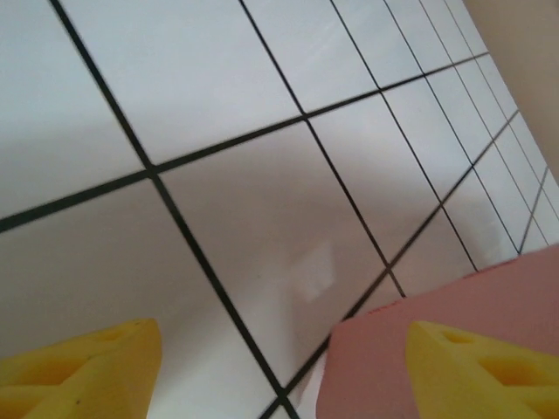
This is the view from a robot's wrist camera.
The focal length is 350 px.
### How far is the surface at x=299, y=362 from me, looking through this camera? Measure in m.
About 0.144 meters from the camera.

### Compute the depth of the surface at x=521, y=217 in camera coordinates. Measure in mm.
About 381 millimeters from the camera.

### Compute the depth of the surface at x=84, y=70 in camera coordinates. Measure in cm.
That's 12.5 centimeters.

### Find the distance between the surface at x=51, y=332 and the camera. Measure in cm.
9.6 centimeters.

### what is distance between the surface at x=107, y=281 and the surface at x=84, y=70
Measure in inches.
Just about 3.1 inches.

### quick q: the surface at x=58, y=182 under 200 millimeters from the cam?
yep

